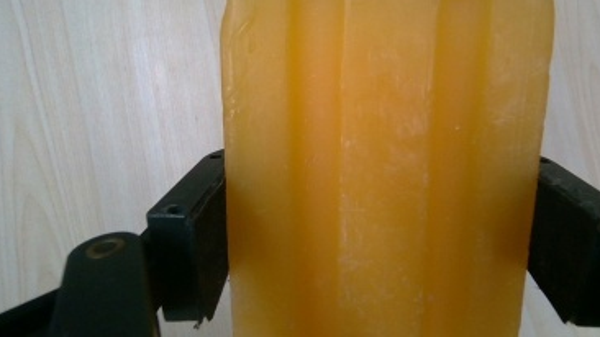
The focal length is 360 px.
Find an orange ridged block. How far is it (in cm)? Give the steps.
Location: (384, 67)
Edges: (227, 155), (538, 155)
Span in pixels = 538 − 227 = 311 px
Real span ≈ 6.5 cm
Depth = focal length × real span / span in pixels = 360 × 6.5 / 311 = 7.5 cm
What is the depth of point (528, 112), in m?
0.07
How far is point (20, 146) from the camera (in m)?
0.21
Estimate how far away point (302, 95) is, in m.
0.07
